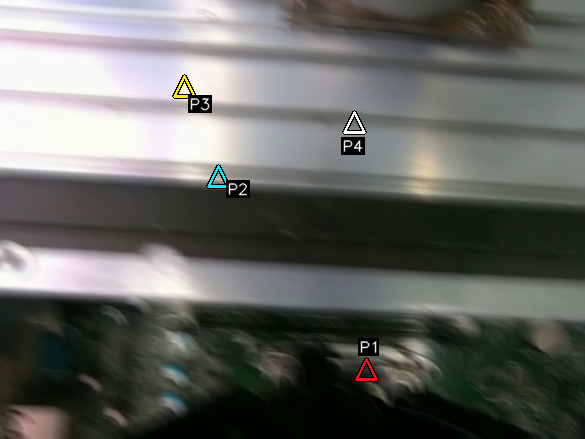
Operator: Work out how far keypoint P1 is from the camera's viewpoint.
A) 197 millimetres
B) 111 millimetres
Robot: A
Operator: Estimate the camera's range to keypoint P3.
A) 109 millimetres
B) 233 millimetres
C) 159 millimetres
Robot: B
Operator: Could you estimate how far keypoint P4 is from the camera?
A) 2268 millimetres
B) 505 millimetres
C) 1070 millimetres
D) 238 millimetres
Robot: D
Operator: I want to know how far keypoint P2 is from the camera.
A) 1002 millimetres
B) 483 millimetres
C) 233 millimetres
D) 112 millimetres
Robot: C
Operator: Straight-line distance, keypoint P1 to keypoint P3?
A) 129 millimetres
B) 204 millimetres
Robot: B
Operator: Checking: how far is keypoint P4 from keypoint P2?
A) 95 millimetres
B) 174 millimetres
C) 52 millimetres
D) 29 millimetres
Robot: A
